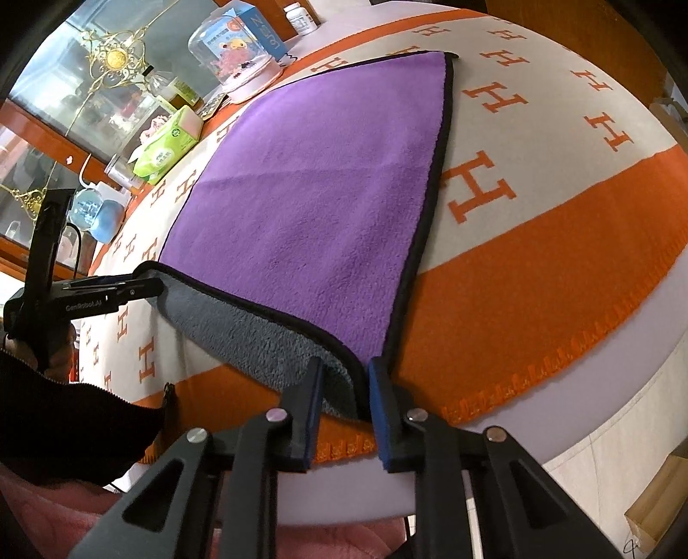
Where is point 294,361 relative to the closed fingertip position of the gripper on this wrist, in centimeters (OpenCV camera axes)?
(-2.8, -0.1, 0.8)

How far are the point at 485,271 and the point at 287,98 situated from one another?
0.304 meters

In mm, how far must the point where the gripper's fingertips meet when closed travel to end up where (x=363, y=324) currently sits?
26

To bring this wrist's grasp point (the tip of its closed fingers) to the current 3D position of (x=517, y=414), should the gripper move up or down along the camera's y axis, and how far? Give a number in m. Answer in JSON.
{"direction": "down", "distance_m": 0.023}

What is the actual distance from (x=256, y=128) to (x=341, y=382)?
11.71 inches

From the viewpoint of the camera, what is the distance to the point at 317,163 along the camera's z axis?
19.4cm

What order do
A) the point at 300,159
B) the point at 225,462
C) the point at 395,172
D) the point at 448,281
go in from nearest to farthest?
the point at 225,462 → the point at 448,281 → the point at 395,172 → the point at 300,159

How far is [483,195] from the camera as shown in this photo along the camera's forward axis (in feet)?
0.454

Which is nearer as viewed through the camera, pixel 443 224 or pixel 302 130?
pixel 443 224

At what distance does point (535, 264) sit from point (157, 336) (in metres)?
0.333

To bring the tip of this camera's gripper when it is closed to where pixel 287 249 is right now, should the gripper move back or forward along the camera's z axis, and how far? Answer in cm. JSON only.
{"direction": "forward", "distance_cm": 4.9}

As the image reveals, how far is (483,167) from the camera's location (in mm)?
143

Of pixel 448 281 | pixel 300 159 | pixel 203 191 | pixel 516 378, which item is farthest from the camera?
pixel 203 191

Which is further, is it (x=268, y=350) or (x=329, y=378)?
(x=268, y=350)

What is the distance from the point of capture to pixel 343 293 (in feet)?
0.497

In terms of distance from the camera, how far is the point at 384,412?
78 mm

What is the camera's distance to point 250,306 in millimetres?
166

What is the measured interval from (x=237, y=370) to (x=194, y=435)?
11.7 cm

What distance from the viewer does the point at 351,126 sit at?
19.3 centimetres

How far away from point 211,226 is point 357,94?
0.196 metres

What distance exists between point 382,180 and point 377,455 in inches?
6.64

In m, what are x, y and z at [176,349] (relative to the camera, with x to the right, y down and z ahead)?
(-0.158, 0.051, 0.209)

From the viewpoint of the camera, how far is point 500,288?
0.122 m

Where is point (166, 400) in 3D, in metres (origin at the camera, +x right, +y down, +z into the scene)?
(-0.168, 0.098, 0.193)

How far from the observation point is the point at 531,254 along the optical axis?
11.8cm

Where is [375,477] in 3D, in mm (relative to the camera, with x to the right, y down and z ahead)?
(17, 100, 118)

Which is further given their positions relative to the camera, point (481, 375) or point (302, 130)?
point (302, 130)
